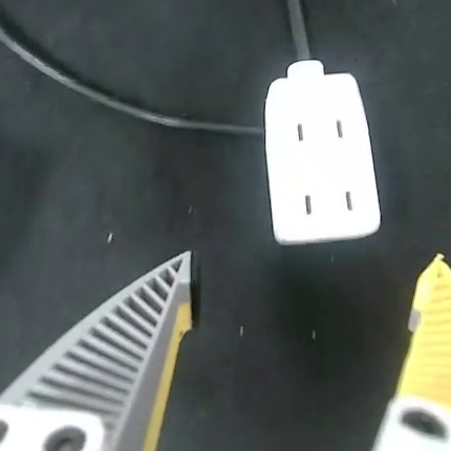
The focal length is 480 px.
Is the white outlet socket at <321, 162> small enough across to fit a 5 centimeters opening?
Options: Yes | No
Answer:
Yes
